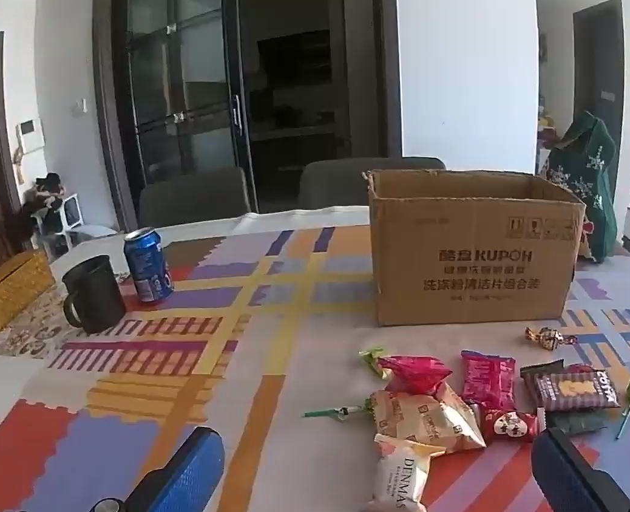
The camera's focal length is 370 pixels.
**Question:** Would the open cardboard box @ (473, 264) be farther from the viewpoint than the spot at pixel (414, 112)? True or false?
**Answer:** false

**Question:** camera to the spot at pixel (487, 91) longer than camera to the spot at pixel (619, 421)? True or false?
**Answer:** true

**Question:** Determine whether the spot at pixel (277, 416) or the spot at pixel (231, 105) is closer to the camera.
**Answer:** The spot at pixel (277, 416) is closest.

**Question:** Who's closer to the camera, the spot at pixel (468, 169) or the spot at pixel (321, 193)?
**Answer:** It's the spot at pixel (321, 193).

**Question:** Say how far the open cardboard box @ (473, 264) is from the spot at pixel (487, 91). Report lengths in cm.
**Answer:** It's about 133.9 cm.

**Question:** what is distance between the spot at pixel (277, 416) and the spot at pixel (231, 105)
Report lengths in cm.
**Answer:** Around 167.3 cm, point to point.

